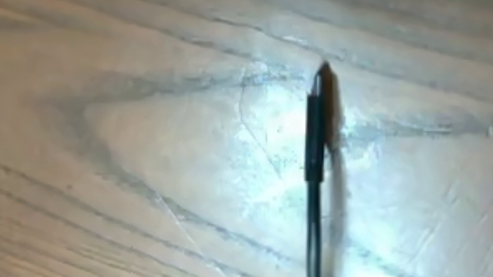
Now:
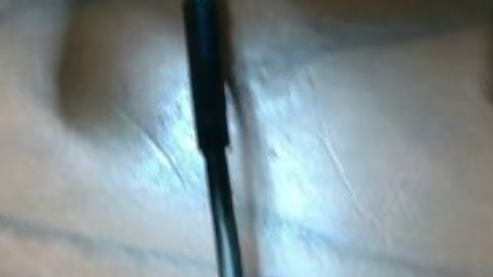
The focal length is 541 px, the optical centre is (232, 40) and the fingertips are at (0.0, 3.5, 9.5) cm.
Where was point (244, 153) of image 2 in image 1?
[333, 192]
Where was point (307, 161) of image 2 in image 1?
[370, 204]
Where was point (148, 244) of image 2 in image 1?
[264, 241]
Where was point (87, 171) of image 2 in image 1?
[235, 186]
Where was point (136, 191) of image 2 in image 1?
[263, 204]
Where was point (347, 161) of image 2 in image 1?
[395, 208]
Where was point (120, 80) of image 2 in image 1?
[264, 134]
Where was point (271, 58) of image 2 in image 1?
[355, 136]
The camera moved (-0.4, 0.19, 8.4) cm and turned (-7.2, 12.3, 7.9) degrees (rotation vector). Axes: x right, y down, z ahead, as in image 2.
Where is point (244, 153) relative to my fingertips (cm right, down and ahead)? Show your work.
Match in image 1: (333, 192)
Lens distortion: small
Corrected for the turn = (333, 192) rotated by (7.2, -12.3, -7.9) degrees = (229, 112)
Shift in y = 112 - 153 = -41 px
Pixels from centre = 112 - 40 = 72 px
Depth = (focal length × move down - pixels from centre × move ahead) / shift = (541 × 0.19 - 72 × 8.4) / (-41) = (102.79 - 604.8) / (-41) = -502.01 / (-41) = 12.2 cm
Right of the camera = (x - centre x) × depth / focal length = (244 - 232) × 12.2 / 541 = 0.3 cm
Down from the camera = (y - centre y) × depth / focal length = (153 - 40) × 12.2 / 541 = 2.5 cm
From the fingertips = (right, down, depth) - fingertips = (0.3, 2.5, 12.2) - (0.0, 3.5, 9.5) = (0.3, -1.0, 2.7) cm
Between the fingers? no
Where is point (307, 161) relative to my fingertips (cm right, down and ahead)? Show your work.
Match in image 1: (370, 204)
Lens distortion: small
Corrected for the turn = (370, 204) rotated by (7.2, -12.3, -7.9) degrees = (264, 117)
Shift in y = 117 - 161 = -44 px
Pixels from centre = 117 - 40 = 77 px
Depth = (focal length × move down - pixels from centre × move ahead) / shift = (541 × 0.19 - 77 × 8.4) / (-44) = (102.79 - 646.8) / (-44) = -544.01 / (-44) = 12.4 cm
Right of the camera = (x - centre x) × depth / focal length = (307 - 232) × 12.4 / 541 = 1.7 cm
Down from the camera = (y - centre y) × depth / focal length = (161 - 40) × 12.4 / 541 = 2.8 cm
From the fingertips = (right, down, depth) - fingertips = (1.7, 2.8, 12.4) - (0.0, 3.5, 9.5) = (1.7, -0.7, 2.9) cm
Between the fingers? no
